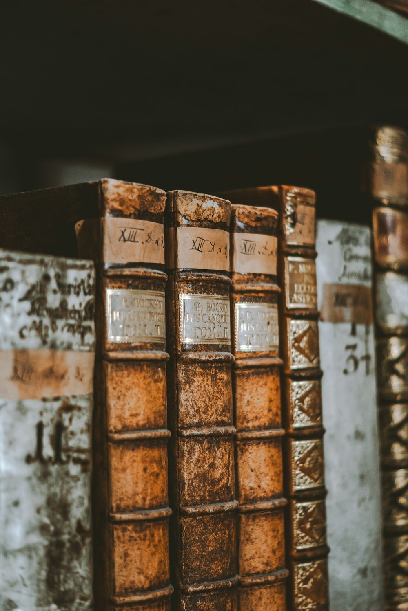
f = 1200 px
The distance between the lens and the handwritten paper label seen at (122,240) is 75 centimeters.
